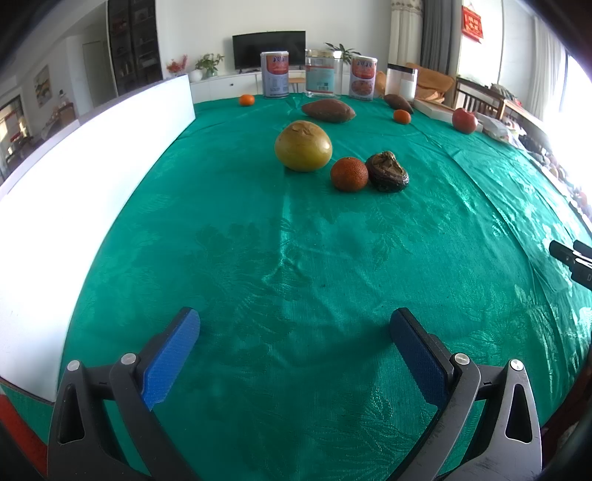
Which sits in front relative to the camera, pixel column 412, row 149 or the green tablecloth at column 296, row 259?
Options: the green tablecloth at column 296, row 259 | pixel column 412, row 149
the green tablecloth at column 296, row 259
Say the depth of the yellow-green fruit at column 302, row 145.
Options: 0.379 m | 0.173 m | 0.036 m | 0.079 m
0.173 m
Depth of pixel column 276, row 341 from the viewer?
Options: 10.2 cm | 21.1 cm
10.2 cm
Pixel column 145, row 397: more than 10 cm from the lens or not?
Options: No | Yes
No
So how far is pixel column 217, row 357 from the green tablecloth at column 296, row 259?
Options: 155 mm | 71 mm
71 mm
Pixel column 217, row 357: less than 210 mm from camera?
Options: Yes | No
Yes
